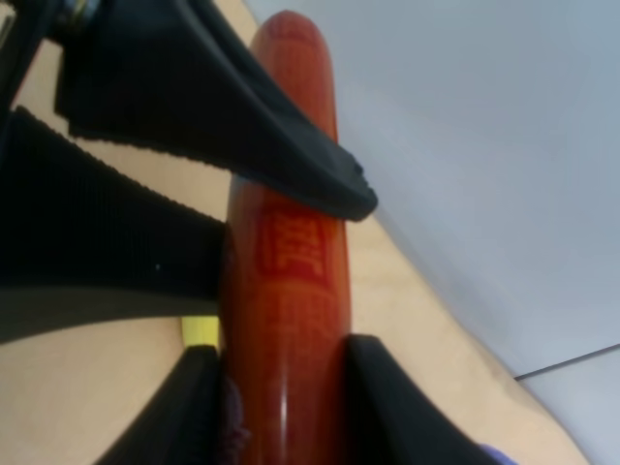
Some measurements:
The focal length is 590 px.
The actual distance between the surface at (547, 58) and the surface at (542, 163) is close to sixty-six millimetres.
The depth at the surface at (542, 163) is three hundred sixty-six millimetres.
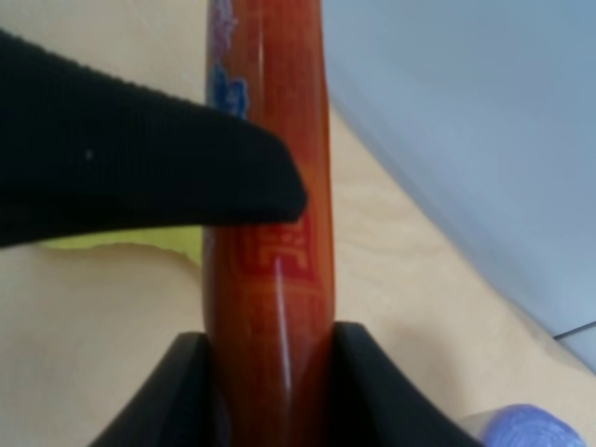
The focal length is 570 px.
The actual distance between the surface at (261, 319) and the surface at (170, 89) is close to three hundred seventy-two millimetres.
The depth at the surface at (170, 89) is four hundred thirty-four millimetres.
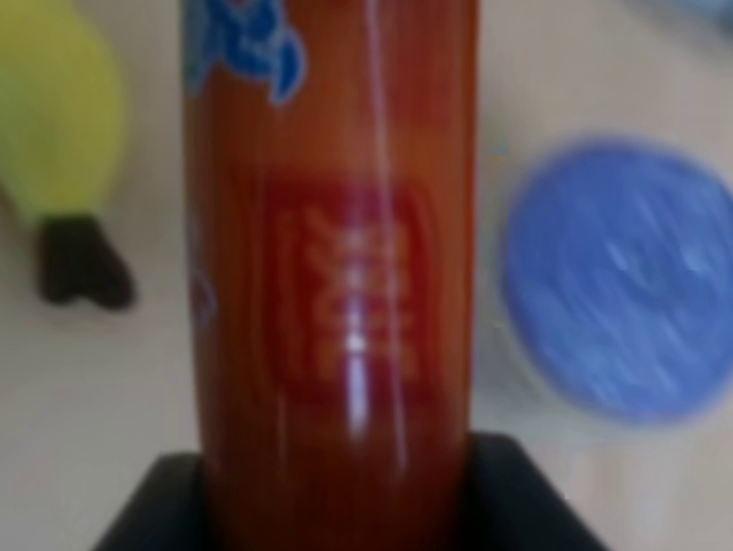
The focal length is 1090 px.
The actual distance between the surface at (415, 337) and the surface at (506, 337) is close to one hundred thirty-six millimetres.
The depth at the surface at (8, 498) is three hundred eleven millimetres.
